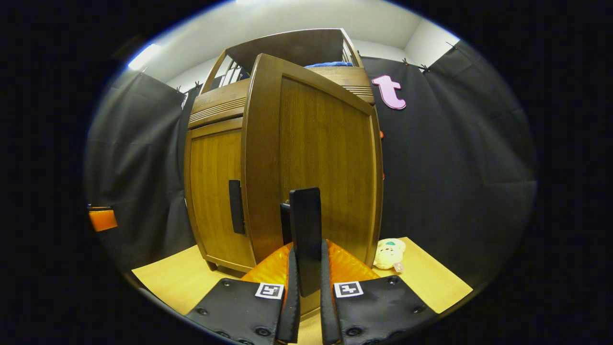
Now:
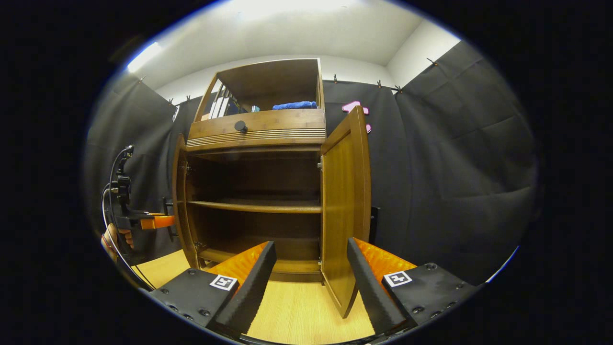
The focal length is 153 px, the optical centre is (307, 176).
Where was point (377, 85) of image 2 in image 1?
[403, 62]
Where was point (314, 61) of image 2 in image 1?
[337, 31]
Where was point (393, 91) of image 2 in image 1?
[421, 69]
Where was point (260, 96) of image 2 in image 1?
hidden
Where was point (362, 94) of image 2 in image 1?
[390, 71]
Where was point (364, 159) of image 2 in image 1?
moved
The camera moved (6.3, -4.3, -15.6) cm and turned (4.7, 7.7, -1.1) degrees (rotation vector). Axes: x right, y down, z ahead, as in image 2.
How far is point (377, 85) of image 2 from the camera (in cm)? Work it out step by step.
In image 1: (403, 62)
Lens distortion: too large to triangulate
Depth ≈ 107.2 cm
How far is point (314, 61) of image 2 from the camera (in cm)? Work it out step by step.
In image 1: (337, 31)
Lens distortion: too large to triangulate
Depth ≈ 60.4 cm
